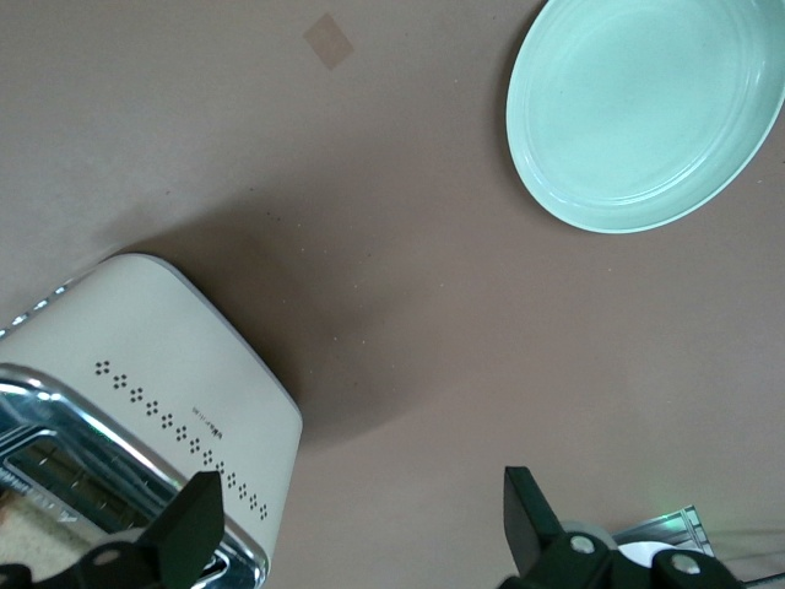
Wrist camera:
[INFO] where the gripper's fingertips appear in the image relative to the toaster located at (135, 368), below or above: below
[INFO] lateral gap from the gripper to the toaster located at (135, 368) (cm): 16.2 to the left
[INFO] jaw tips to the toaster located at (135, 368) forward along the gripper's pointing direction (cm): 14.8
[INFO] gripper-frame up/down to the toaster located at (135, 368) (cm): 0.4 up
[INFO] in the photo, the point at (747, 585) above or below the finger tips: below
